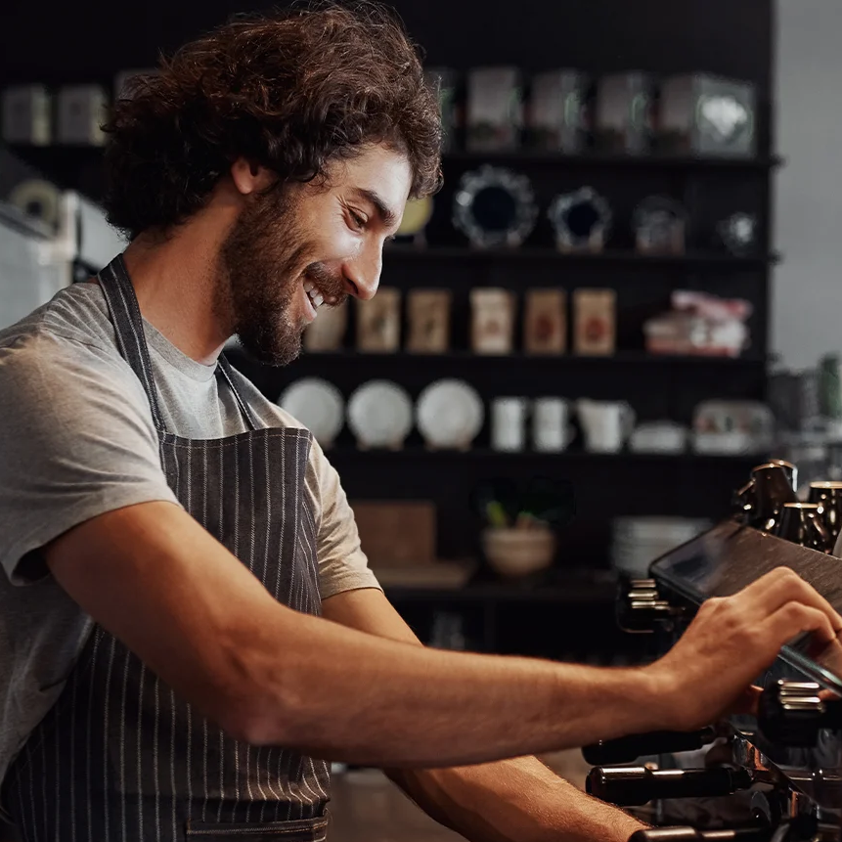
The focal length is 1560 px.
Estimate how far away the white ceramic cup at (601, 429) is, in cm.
498.8
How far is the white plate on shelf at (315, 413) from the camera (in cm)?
509.0
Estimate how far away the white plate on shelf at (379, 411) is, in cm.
514.5
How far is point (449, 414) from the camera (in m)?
5.141
